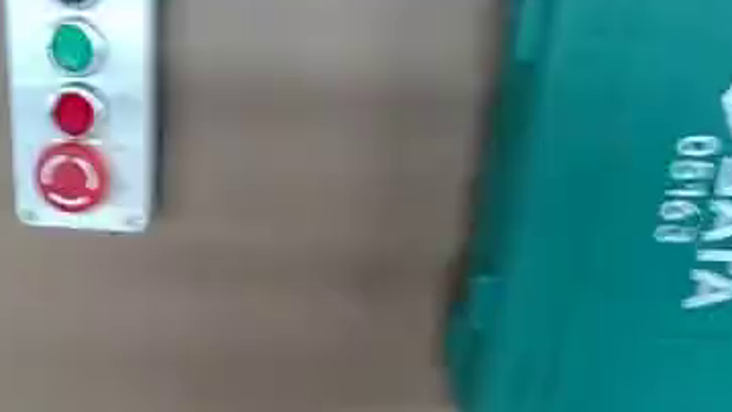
**If the larger red emergency stop button seen at 72,168 were knocked straight sideways toward the farther of the photo's left and right edges, which edge would it head for, left or right?**
right

**If this photo were mirrored left to right, would the green SATA tool case seen at 702,186 end up on the left half?**
yes

**Hit the green SATA tool case seen at 702,186 from its right side, as seen in the image: would it move toward the picture's middle?**
yes

